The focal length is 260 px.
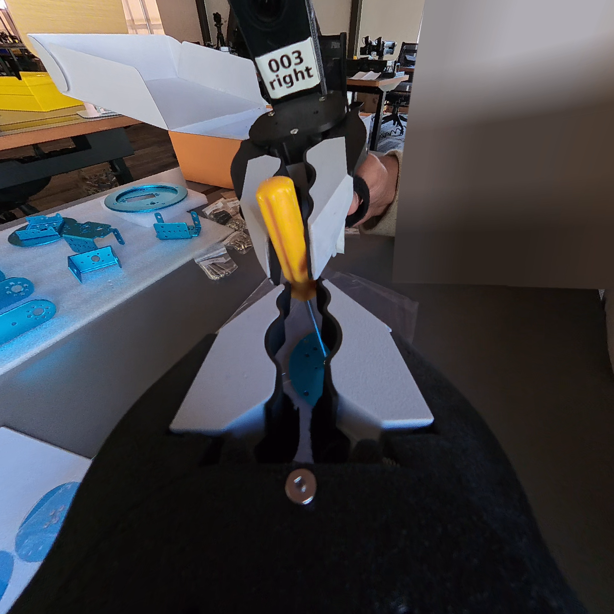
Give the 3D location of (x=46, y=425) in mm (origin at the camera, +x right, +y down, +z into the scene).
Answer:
(-189, 86, 187)

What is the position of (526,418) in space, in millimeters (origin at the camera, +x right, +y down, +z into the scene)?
(164, 84, 193)

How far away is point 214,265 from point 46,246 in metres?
0.237

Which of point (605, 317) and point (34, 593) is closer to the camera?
point (34, 593)

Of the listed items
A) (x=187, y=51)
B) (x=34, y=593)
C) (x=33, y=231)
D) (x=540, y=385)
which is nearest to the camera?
(x=34, y=593)

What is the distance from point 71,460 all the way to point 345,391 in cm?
21.0

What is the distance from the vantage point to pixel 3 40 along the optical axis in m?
4.608

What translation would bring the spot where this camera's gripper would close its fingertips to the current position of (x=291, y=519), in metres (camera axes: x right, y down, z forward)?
(-0.003, 0.052, -0.107)

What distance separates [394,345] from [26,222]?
0.576 m

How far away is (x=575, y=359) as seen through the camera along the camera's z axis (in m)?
0.229

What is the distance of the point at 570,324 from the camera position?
258 millimetres

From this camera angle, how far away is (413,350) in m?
0.087

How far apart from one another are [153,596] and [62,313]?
316 mm

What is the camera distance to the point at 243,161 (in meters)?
0.179

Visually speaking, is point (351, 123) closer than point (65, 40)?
Yes

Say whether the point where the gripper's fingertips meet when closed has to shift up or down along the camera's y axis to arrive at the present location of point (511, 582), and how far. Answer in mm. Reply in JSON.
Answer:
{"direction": "down", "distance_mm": 56}

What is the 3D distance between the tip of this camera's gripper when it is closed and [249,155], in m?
0.104

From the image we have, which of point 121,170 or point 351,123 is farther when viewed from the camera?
point 121,170

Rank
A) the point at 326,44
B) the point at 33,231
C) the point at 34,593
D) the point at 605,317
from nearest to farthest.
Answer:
1. the point at 34,593
2. the point at 605,317
3. the point at 33,231
4. the point at 326,44

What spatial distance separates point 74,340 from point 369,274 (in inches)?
12.18

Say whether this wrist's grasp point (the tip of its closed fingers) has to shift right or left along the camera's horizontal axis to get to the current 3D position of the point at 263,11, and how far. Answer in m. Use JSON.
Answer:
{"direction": "left", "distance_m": 0.025}

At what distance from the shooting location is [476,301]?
0.282 m

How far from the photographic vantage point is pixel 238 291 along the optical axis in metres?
0.291

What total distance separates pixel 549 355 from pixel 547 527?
14.2 cm

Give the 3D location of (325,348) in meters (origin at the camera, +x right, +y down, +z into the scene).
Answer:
(0.017, 0.037, 0.229)

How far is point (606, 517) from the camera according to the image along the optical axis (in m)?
0.152

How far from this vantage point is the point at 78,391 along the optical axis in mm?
206
